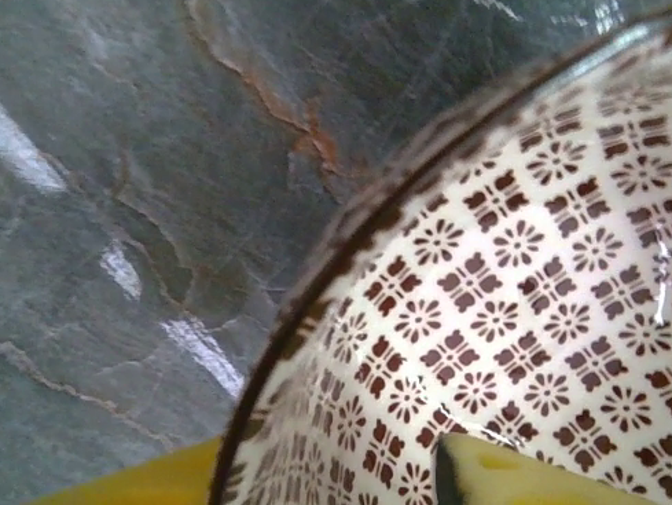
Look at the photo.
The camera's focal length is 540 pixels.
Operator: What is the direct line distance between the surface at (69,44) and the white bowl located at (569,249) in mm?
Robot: approximately 95mm
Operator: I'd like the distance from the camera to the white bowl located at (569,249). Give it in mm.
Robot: approximately 105mm
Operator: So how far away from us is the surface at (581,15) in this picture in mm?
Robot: approximately 97mm
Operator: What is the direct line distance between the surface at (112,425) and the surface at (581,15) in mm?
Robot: approximately 125mm
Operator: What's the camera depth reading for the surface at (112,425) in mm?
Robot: approximately 118mm
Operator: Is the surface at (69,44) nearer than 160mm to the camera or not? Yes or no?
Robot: yes
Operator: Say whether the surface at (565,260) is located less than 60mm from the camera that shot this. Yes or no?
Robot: no
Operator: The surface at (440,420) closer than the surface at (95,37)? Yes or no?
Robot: no
